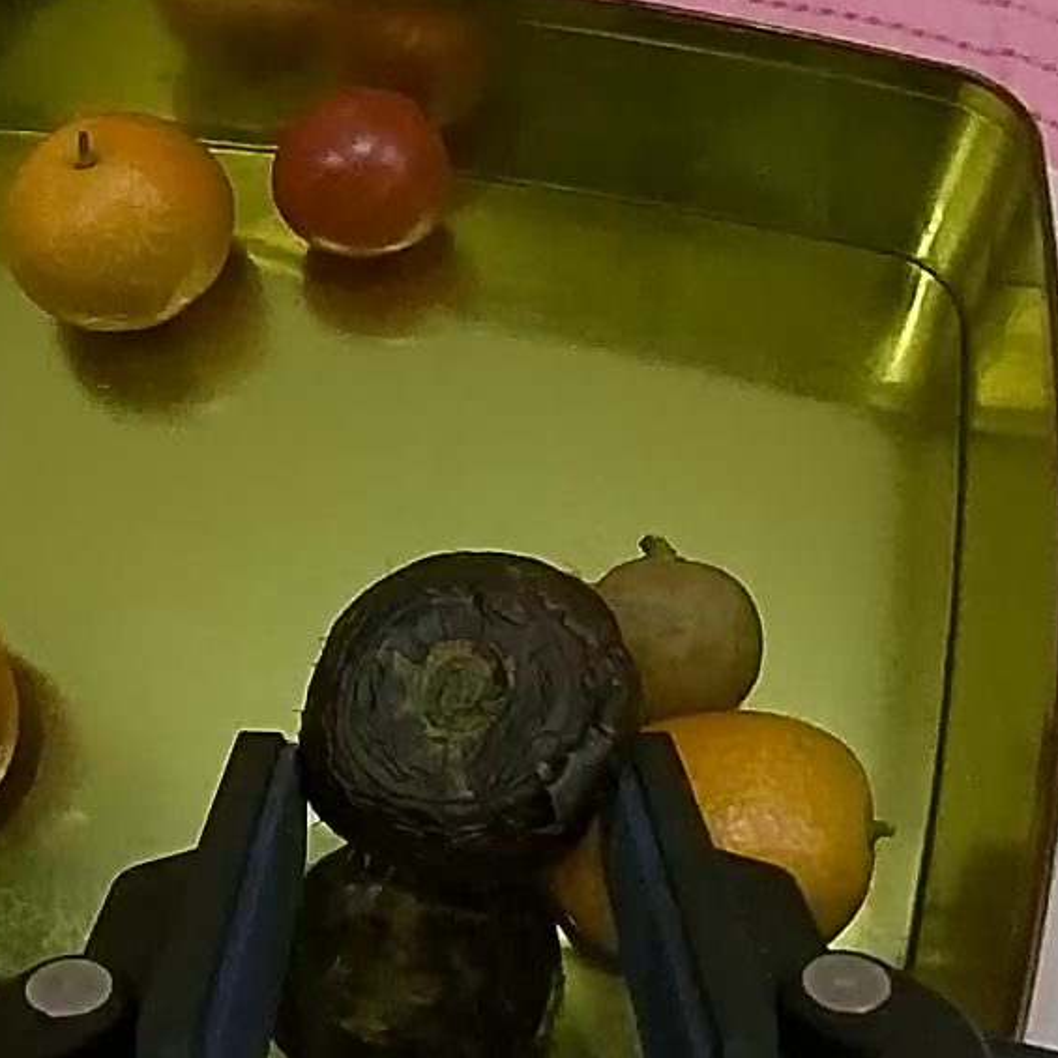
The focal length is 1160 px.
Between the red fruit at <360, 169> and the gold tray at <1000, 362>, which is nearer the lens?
The gold tray
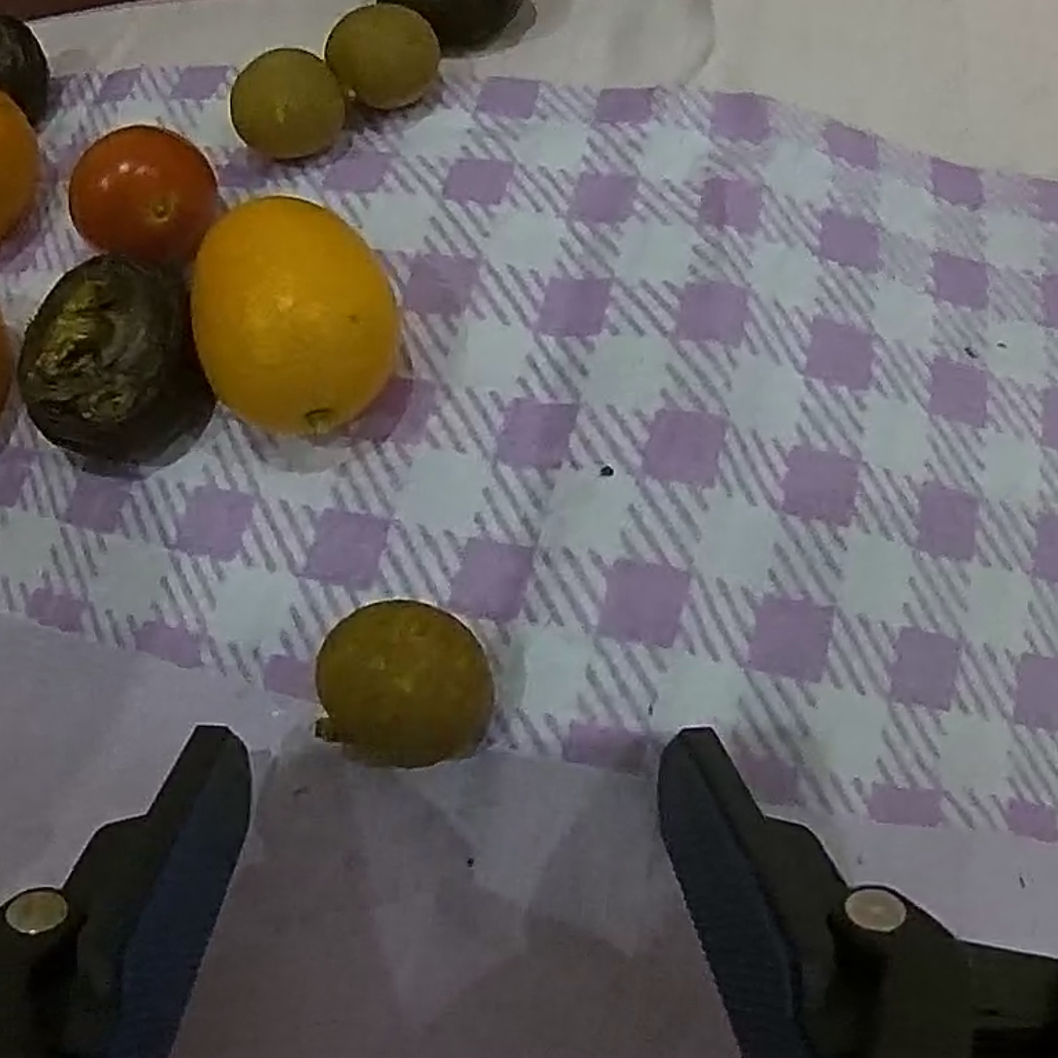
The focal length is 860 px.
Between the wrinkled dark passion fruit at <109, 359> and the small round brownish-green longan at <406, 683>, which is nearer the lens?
The small round brownish-green longan
